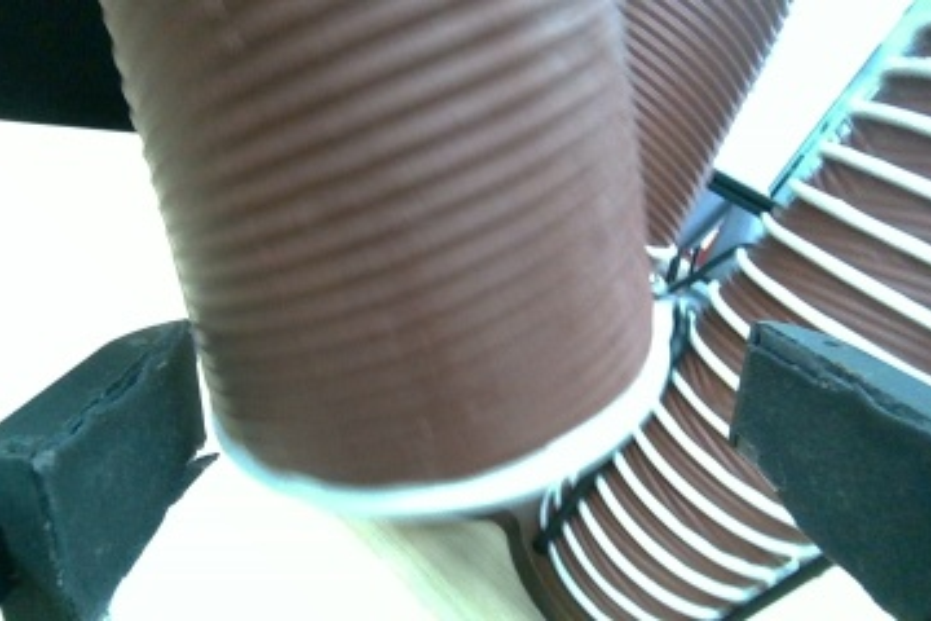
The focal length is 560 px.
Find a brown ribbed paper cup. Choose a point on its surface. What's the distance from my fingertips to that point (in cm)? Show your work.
Where the fingertips would meet: pixel (464, 342), depth ≈ 11.2 cm
Brown ribbed paper cup: pixel (391, 260), depth ≈ 5.7 cm
Ahead = object depth - fingertip depth = 5.7 - 11.2 = -5.5 cm
Right of the fingertips ≈ -1.2 cm
Down from the fingertips ≈ -1.2 cm
Distance = sqrt(ahead^2 + right^2 + down^2) = sqrt((-5.5)^2 + (-1.2)^2 + (-1.2)^2) = 5.8 cm
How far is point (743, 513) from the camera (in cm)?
19.2
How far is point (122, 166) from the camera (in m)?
0.406
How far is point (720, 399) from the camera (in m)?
0.194
